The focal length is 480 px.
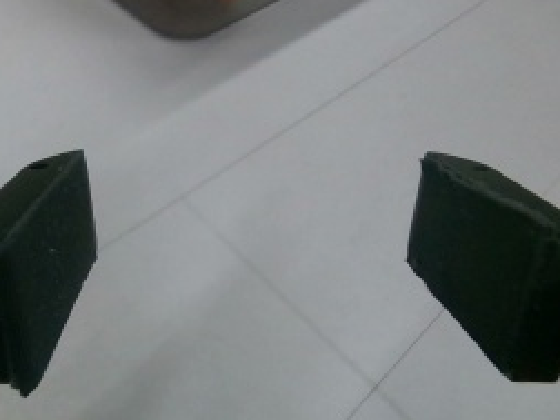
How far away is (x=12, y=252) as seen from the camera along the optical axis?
70 mm

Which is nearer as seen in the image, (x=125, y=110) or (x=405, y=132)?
(x=125, y=110)

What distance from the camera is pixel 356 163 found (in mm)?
204

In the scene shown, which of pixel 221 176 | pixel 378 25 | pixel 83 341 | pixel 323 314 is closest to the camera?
pixel 83 341

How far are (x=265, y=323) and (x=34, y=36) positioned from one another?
0.562 feet

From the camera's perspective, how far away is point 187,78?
21.5 cm

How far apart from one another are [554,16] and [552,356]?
0.936 ft

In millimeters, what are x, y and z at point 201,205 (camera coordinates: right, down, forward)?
(-29, -2, 175)

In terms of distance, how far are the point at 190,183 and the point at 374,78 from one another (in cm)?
11.1

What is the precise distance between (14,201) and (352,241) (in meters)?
0.124

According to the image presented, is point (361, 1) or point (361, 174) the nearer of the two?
point (361, 174)

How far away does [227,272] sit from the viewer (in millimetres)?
162

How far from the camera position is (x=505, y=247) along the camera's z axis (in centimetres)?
8.8

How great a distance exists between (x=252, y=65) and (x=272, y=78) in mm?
12

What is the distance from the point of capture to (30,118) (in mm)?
185

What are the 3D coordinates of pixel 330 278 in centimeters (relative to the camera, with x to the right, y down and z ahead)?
(1.7, 2.4, 16.9)

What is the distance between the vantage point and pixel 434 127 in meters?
0.227

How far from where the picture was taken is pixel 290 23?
25.3cm

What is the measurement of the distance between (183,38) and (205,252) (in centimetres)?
12.0

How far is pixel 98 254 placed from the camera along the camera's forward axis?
0.155 metres

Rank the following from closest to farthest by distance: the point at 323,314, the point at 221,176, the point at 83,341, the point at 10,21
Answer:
the point at 83,341 < the point at 323,314 < the point at 221,176 < the point at 10,21

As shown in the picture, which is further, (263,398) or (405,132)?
(405,132)

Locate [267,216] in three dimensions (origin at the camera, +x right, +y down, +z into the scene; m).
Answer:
(-0.005, 0.003, 0.178)
